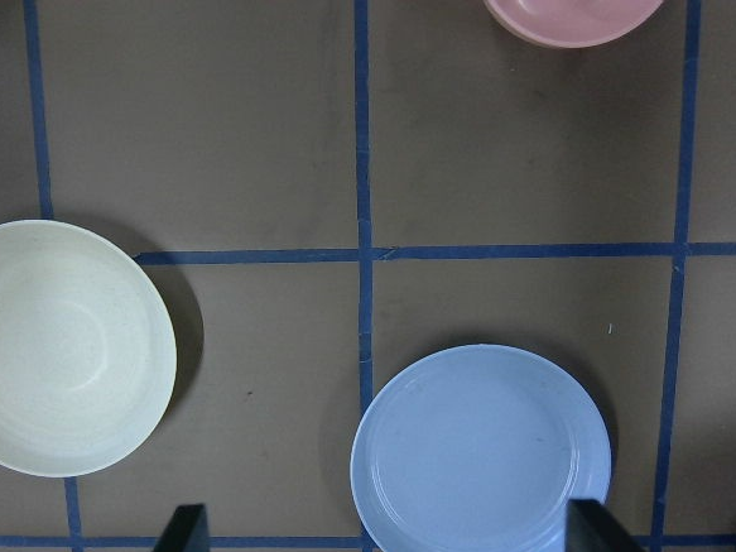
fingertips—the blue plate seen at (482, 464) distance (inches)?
Around 13.4 in

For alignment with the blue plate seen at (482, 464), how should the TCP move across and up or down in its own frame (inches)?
Right 4.1 in; down 4.2 in

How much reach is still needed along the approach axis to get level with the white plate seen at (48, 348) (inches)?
Around 12.1 in

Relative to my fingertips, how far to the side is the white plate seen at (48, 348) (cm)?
Left 24.5 cm

